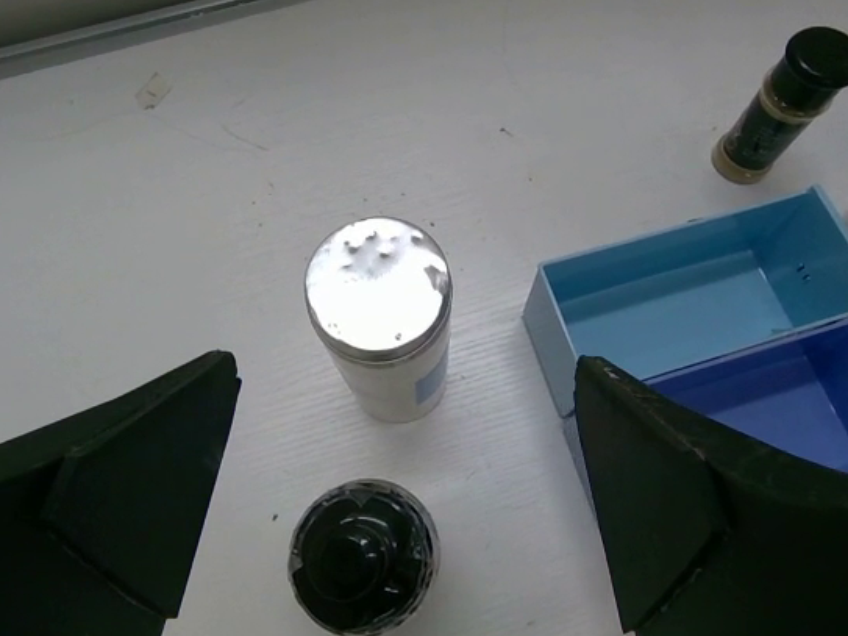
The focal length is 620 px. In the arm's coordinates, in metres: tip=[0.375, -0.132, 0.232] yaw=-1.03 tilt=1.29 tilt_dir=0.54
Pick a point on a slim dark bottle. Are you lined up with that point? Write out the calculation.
Slim dark bottle: pixel (819, 66)
Spot straight below the gripper: (411, 481)
Error right in the picture ≈ 0.221 m
Error up in the picture ≈ 0.205 m
Picture right, in the arm's axes = (cos(yaw), sin(yaw)) = (cos(-1.03), sin(-1.03)) = (0.515, -0.857)
Picture up, in the arm's axes = (-sin(yaw), cos(yaw)) = (0.857, 0.515)
Move = error right · picture right + error up · picture up = 0.221 · (0.515, -0.857) + 0.205 · (0.857, 0.515) = (0.289, -0.084) m
Target = tip + move = (0.375, -0.132) + (0.289, -0.084) = (0.664, -0.216) m
Distance to move = √(0.289² + (-0.084)²) = 0.301 m
Lined up (within 0.02 m)? 0.301 ≥ 0.02, so no
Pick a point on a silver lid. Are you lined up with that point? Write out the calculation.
Silver lid: pixel (378, 286)
Spot straight below the gripper: (411, 481)
Error right in the picture ≈ -0.011 m
Error up in the picture ≈ 0.055 m
Picture right, in the arm's axes = (cos(yaw), sin(yaw)) = (cos(-1.03), sin(-1.03)) = (0.515, -0.857)
Picture up, in the arm's axes = (-sin(yaw), cos(yaw)) = (0.857, 0.515)
Move = error right · picture right + error up · picture up = -0.011 · (0.515, -0.857) + 0.055 · (0.857, 0.515) = (0.041, 0.038) m
Target = tip + move = (0.375, -0.132) + (0.041, 0.038) = (0.416, -0.094) m
Distance to move = √(0.041² + 0.038²) = 0.056 m
Lined up (within 0.02 m)? 0.056 ≥ 0.02, so no
